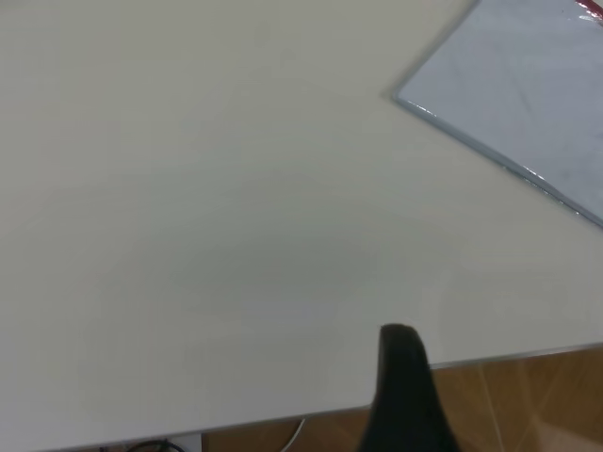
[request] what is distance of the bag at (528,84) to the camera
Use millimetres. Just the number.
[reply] 581
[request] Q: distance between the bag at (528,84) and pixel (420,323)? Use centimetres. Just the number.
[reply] 27.8
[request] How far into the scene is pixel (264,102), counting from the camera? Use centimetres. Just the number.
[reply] 57.5
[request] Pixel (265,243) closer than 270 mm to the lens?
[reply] No
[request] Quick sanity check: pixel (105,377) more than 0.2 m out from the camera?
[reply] Yes
